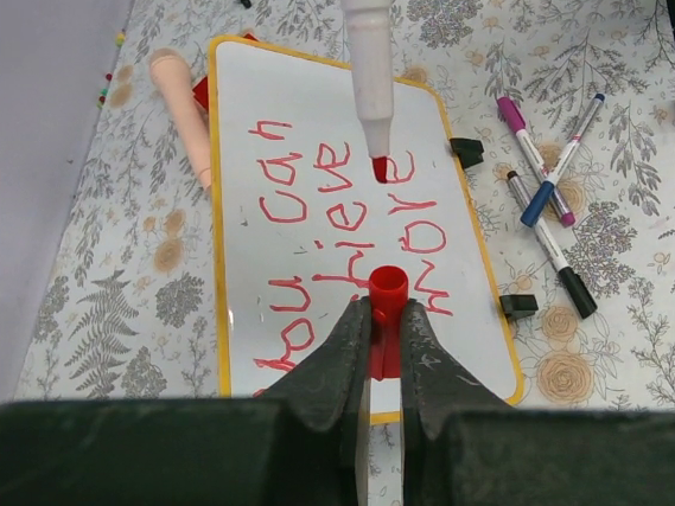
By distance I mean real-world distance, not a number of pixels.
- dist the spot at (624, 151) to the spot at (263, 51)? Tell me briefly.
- About 306mm apart.
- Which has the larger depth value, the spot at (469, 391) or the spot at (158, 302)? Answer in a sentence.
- That would be the spot at (158, 302).
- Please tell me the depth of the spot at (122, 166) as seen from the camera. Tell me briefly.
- Somewhere near 678mm.
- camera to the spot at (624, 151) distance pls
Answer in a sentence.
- I'd say 400mm.
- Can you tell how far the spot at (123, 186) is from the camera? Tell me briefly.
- About 662mm.
